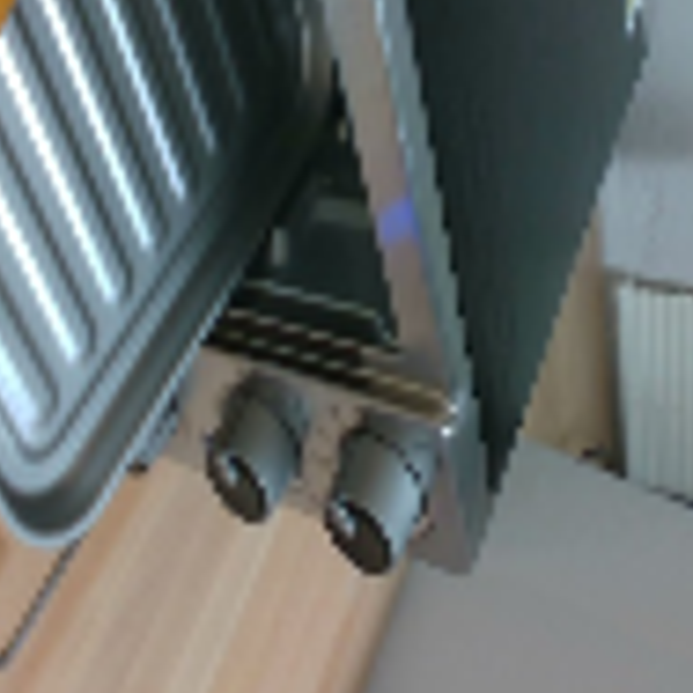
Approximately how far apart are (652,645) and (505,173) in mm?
488

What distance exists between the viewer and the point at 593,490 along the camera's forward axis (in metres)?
0.80

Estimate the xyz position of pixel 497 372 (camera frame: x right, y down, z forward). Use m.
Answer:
(0.058, 0.007, 0.350)

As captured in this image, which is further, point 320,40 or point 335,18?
point 320,40

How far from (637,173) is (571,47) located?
76.4 centimetres

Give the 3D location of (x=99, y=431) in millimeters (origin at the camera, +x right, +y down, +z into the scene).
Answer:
(-89, 23, 333)

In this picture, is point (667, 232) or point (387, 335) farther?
point (667, 232)

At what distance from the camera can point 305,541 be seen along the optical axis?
0.65 metres

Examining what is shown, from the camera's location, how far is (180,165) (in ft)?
1.16

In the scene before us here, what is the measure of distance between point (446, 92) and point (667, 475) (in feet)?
3.51

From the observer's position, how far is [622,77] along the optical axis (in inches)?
17.62

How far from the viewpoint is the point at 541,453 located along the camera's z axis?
827mm

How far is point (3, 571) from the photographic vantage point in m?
0.43

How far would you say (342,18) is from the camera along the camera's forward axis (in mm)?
259

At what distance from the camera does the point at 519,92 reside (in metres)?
0.34

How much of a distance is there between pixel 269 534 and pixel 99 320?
0.30 m

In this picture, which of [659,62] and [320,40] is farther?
[659,62]

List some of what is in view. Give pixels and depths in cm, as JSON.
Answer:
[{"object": "pan", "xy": [99, 217], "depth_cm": 32.4}, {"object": "oven", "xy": [497, 129], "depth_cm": 32.6}]
